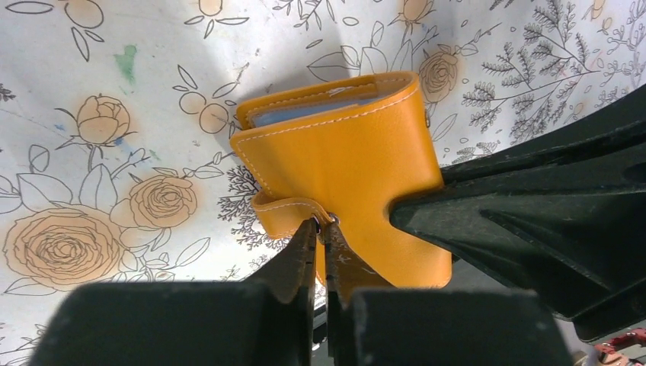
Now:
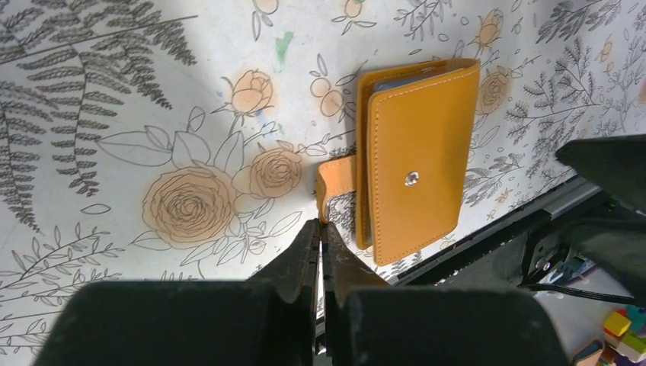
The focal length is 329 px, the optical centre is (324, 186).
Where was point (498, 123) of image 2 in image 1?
[454, 111]
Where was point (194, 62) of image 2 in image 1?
[11, 96]
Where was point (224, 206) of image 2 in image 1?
[108, 243]
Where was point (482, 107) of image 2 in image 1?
[427, 95]
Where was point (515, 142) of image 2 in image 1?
[483, 129]
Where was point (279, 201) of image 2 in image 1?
[177, 230]
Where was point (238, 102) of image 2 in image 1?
[87, 133]
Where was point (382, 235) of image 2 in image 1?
hidden
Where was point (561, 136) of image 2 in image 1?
[547, 114]
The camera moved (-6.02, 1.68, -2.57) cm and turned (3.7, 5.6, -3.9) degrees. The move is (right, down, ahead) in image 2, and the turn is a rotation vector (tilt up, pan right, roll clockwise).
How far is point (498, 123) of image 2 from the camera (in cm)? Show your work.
Same point in image 1: (454, 111)
Lens distortion: small
With the camera's turn undone = (454, 111) rotated by (-3.7, -5.6, 3.9) degrees = (421, 143)
Shift in x = 421 - 498 = -77 px
Pixels from centre = 421 - 324 = 97 px
Depth = (focal length · move right - pixels from centre · move ahead) / shift = (329 · (-6.02) - 97 · (-2.57)) / (-77) = (-1980.58 - (-249.29)) / (-77) = -1731.29 / (-77) = 22.5 cm
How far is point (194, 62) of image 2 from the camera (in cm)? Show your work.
Same point in image 1: (11, 96)
Lens distortion: small
With the camera's turn undone = (11, 96) rotated by (-3.7, -5.6, 3.9) degrees = (-43, 86)
Shift in x = -43 - 194 = -237 px
Pixels from centre = -43 - 324 = -367 px
Depth = (focal length · move right - pixels from centre · move ahead) / shift = (329 · (-6.02) - (-367) · (-2.57)) / (-237) = (-1980.58 - 943.19) / (-237) = -2923.77 / (-237) = 12.3 cm
